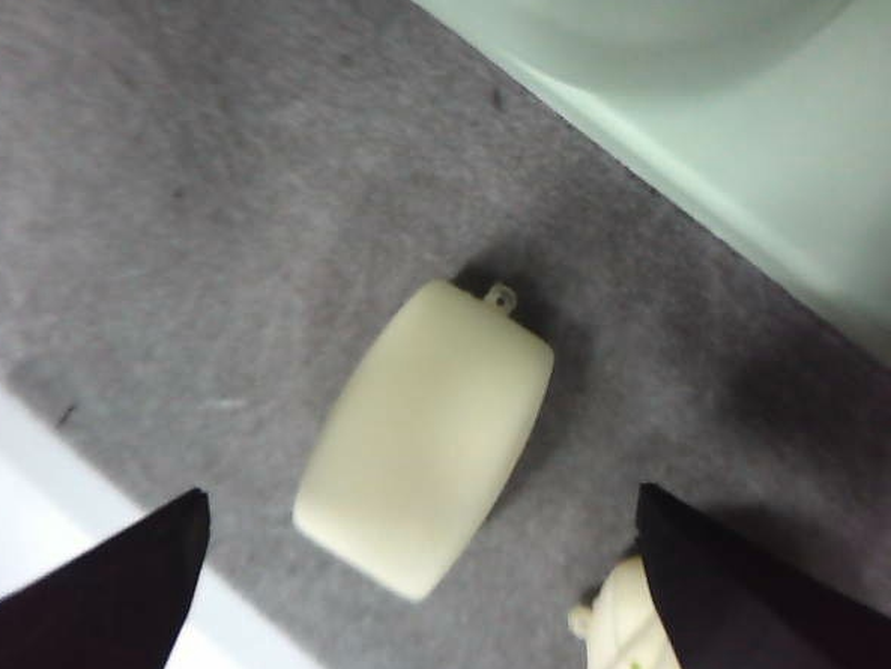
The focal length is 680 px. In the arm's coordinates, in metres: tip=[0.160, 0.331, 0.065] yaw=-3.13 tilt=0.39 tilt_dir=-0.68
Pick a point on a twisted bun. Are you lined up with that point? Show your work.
Twisted bun: pixel (624, 650)
Where the gripper would land: (433, 502)
Error right in the image ≈ 0.036 m
Error up in the image ≈ -0.034 m
Image right, in the arm's axes = (cos(yaw), sin(yaw)) = (cos(-3.13), sin(-3.13)) = (-1.000, -0.012)
Image up, in the arm's axes = (-sin(yaw), cos(yaw)) = (0.012, -1.000)
Move = error right × image right + error up × image up = 0.036 × (-1.000, -0.012) + (-0.034) × (0.012, -1.000) = (-0.036, 0.034) m
New position = tip + move = (0.160, 0.331) + (-0.036, 0.034) = (0.124, 0.365) m
Length of the move = √((-0.036)² + 0.034²) = 0.050 m
Lined up (within 0.02 m)? 0.050 ≥ 0.02, so no
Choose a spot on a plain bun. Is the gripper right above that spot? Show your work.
Plain bun: pixel (425, 441)
Where the gripper would land: (433, 502)
Error right in the image ≈ -0.002 m
Error up in the image ≈ 0.012 m
Image right, in the arm's axes = (cos(yaw), sin(yaw)) = (cos(-3.13), sin(-3.13)) = (-1.000, -0.012)
Image up, in the arm's axes = (-sin(yaw), cos(yaw)) = (0.012, -1.000)
Move = error right × image right + error up × image up = -0.002 × (-1.000, -0.012) + 0.012 × (0.012, -1.000) = (0.002, -0.012) m
New position = tip + move = (0.160, 0.331) + (0.002, -0.012) = (0.162, 0.319) m
Length of the move = √(0.002² + (-0.012)²) = 0.012 m
Lined up (within 0.02 m)? 0.012 < 0.02, so yes
